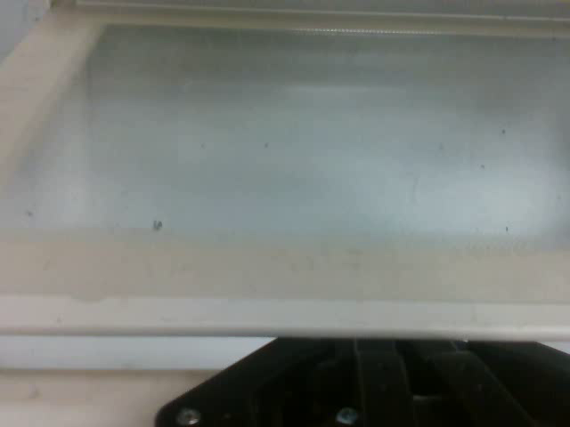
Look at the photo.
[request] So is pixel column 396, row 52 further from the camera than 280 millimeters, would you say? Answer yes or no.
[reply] Yes.
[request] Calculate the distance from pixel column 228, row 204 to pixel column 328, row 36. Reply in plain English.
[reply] Best guess: 136 millimeters.
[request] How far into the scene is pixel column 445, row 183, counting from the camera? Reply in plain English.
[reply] That's 342 millimeters.
